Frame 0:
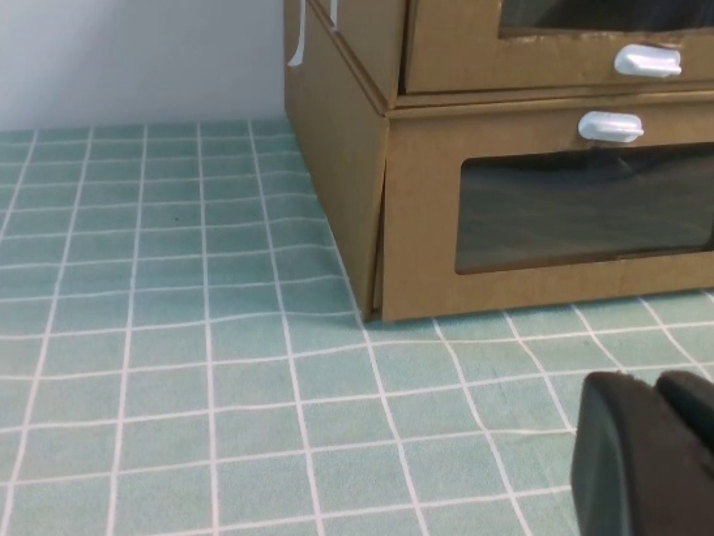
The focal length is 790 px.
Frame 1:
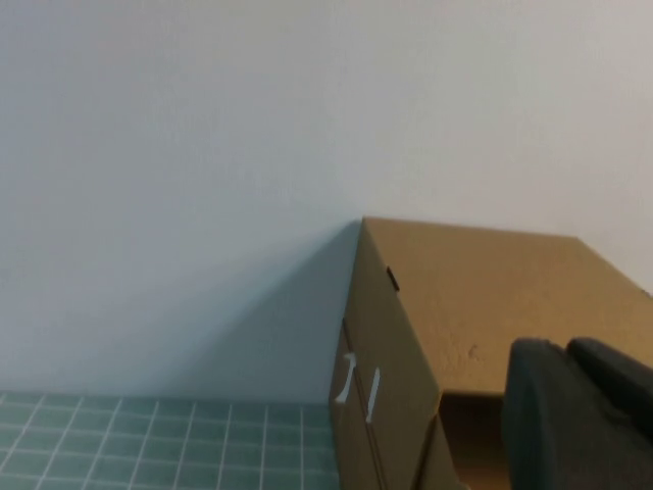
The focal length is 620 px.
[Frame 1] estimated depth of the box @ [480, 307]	20 inches
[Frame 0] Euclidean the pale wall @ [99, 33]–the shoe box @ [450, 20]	16 inches
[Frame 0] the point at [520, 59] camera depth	16 inches
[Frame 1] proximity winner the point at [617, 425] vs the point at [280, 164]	The point at [617, 425]
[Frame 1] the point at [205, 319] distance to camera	28 inches
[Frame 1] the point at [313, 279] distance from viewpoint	27 inches
